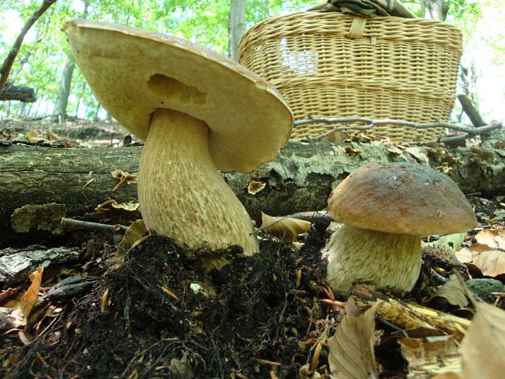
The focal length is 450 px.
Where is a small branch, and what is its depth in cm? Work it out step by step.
Pixel: (399, 122)
Edges: (293, 122), (500, 127)
Size in the image = sqrt((500 - 293)**2 + (127 - 122)**2) = 207 px
True size ~ 27.9 cm
Depth = focal length * true size / size in the image = 450 * 27.9 / 207 = 60.7 cm
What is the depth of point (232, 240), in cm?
34.6
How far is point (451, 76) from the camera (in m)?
0.671
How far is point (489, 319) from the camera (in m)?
0.258
